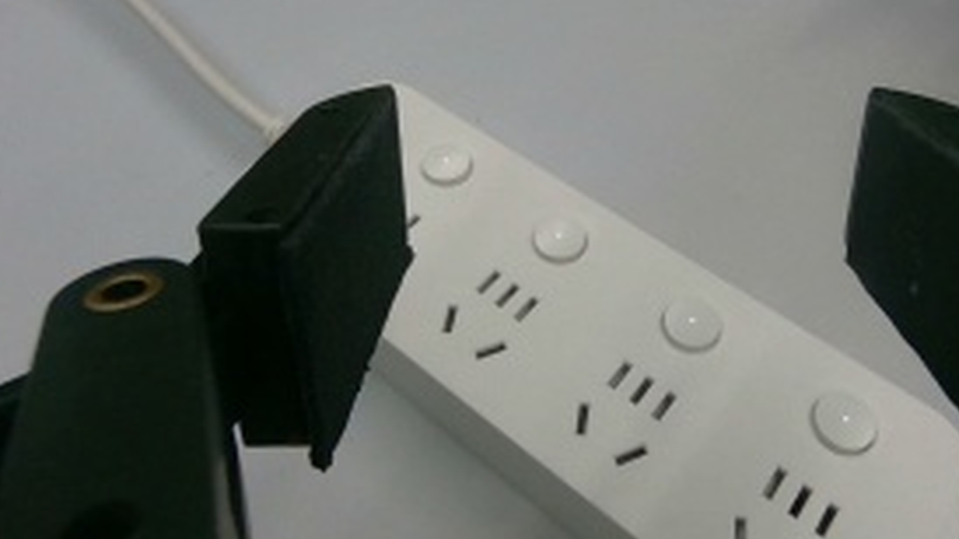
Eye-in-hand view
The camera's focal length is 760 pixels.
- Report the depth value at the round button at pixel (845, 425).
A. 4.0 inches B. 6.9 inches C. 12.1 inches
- B
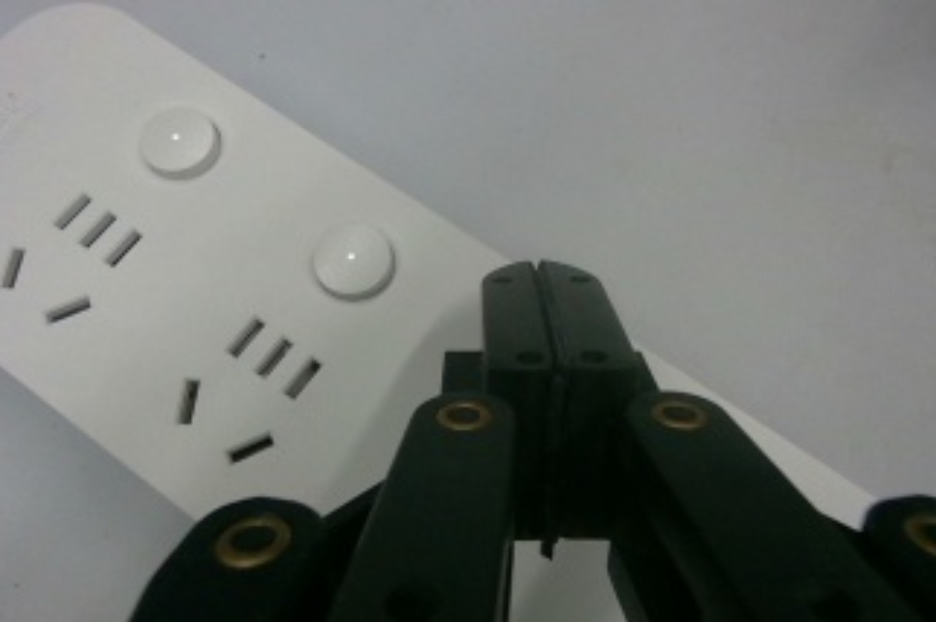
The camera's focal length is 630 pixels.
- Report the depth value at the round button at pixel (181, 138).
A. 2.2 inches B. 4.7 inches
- B
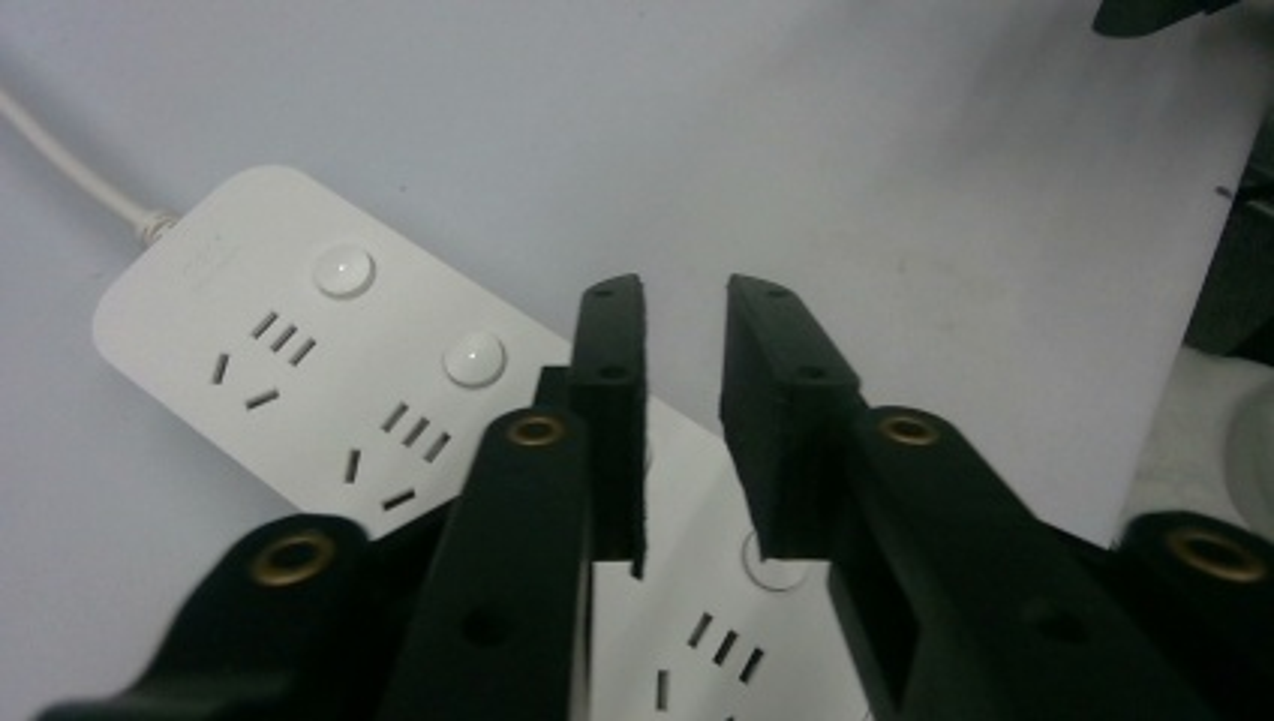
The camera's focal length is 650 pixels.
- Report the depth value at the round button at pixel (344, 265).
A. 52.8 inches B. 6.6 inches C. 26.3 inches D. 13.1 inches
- B
